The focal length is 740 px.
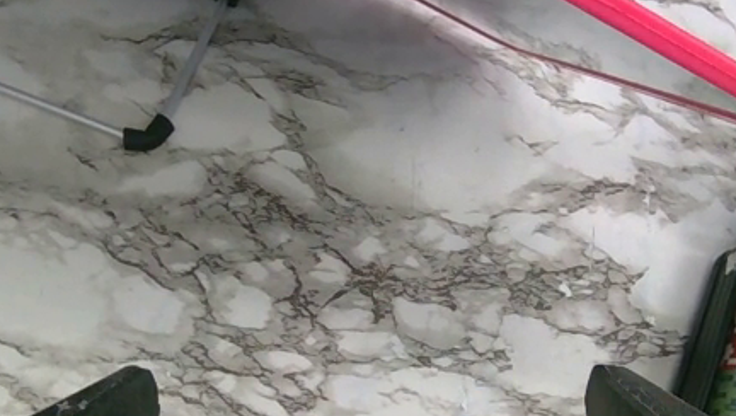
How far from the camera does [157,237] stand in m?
0.353

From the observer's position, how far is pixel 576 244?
41.3 centimetres

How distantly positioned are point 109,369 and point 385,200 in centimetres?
15.9

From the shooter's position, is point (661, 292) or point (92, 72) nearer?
point (92, 72)

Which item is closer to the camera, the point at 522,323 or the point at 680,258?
the point at 522,323

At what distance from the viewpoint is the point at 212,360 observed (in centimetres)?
33.7

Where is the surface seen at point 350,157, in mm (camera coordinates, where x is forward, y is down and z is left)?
(397, -26, 9)

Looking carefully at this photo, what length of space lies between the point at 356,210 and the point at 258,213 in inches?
2.00

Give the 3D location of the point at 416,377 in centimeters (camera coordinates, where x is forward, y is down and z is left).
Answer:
(35.8, 8.4, -2.4)

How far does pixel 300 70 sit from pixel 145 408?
0.290 meters

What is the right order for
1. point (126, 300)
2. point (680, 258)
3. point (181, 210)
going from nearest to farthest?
1. point (126, 300)
2. point (181, 210)
3. point (680, 258)

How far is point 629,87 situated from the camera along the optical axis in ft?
1.534

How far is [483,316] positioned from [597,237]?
9.0 centimetres

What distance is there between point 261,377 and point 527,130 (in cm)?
21.1

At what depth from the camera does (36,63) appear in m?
0.373

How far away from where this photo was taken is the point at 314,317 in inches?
14.06

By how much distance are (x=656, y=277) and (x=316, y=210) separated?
201 millimetres

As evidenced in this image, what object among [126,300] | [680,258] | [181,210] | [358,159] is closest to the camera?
[126,300]

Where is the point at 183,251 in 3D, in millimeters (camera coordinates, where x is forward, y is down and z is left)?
(354, 21, 87)

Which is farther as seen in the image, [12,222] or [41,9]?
[41,9]

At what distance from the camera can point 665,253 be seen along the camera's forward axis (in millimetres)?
426

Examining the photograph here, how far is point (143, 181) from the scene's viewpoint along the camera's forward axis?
0.363 meters

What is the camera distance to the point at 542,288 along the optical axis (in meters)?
0.396
